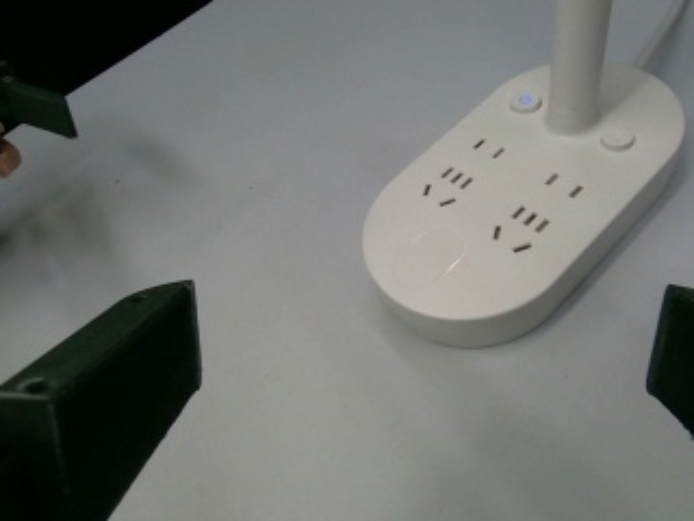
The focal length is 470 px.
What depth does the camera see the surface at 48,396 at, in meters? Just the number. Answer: 0.059
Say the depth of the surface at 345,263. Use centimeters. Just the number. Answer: 26.5
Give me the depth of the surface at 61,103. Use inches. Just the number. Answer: 11.3
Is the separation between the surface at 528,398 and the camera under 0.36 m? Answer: Yes.
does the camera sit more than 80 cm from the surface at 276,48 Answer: No.
